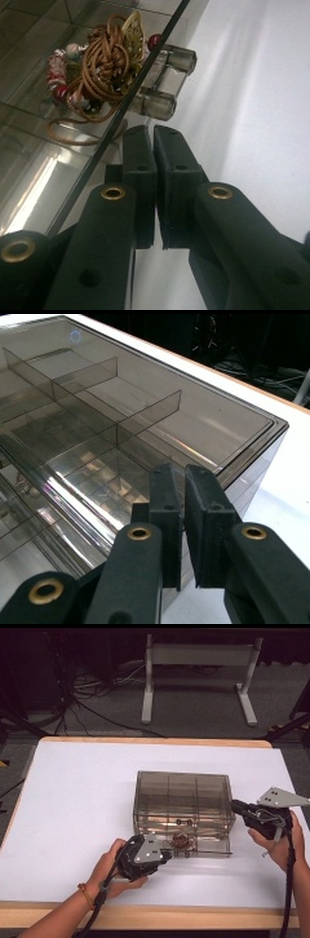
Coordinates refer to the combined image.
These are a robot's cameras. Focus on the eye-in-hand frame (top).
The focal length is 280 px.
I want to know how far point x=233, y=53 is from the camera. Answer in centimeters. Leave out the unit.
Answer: 18.8
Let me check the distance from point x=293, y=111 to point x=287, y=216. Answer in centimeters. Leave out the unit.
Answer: 6.2
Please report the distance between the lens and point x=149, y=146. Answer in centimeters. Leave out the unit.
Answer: 9.1
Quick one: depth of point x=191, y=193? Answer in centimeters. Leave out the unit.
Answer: 7.8
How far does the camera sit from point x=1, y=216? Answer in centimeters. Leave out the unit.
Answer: 13.4
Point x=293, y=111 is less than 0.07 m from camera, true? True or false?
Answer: False
